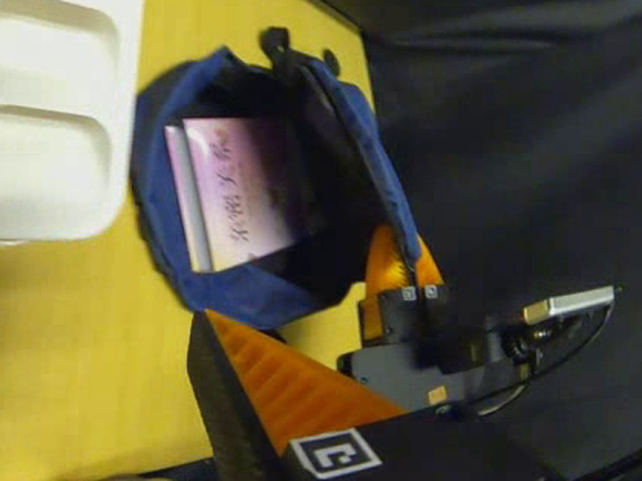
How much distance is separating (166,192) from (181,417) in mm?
283

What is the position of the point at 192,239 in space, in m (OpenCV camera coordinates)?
(-0.123, -0.001, 0.460)

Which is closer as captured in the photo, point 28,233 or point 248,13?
point 28,233

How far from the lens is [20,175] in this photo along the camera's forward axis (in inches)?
7.76

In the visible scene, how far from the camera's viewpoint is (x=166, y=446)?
48.7cm

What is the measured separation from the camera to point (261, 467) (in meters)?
0.09

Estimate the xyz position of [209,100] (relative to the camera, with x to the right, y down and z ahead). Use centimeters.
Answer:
(-11.3, -16.4, 47.9)

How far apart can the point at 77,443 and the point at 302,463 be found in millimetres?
411

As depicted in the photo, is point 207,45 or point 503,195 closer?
point 207,45

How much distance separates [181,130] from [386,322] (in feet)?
0.91

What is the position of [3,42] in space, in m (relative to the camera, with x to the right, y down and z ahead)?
(-0.146, -0.106, 0.178)

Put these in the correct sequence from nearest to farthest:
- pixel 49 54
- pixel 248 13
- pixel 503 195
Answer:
pixel 49 54 → pixel 248 13 → pixel 503 195

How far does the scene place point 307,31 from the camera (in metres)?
0.70

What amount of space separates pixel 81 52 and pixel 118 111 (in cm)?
4.2

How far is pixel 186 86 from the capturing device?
42.2cm

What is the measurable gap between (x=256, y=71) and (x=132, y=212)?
211mm

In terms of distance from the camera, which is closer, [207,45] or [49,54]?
[49,54]

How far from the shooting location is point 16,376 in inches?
13.49

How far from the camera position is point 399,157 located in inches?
40.47

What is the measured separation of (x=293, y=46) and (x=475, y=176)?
0.51 metres

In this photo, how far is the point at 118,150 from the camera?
233mm

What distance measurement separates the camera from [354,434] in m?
0.10

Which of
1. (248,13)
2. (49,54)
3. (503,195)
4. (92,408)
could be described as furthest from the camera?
(503,195)
